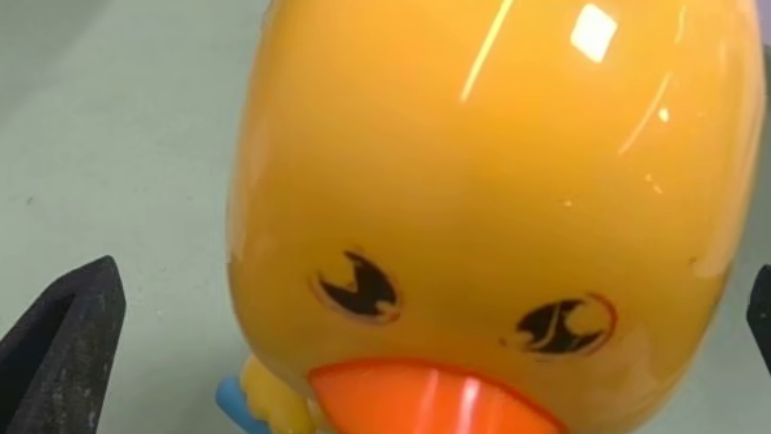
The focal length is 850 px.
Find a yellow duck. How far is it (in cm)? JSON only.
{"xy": [505, 120], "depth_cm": 5.9}
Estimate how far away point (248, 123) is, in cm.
6.9
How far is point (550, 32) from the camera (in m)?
0.058
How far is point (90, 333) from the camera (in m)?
0.107
